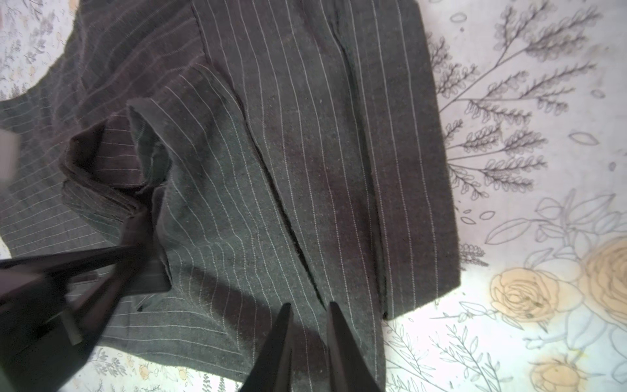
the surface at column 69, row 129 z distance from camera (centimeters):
26
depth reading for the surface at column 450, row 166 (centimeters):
12
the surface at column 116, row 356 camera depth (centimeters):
28
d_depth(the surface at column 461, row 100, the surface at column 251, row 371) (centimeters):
5
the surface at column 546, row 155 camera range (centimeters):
10
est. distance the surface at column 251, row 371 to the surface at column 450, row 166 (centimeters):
12
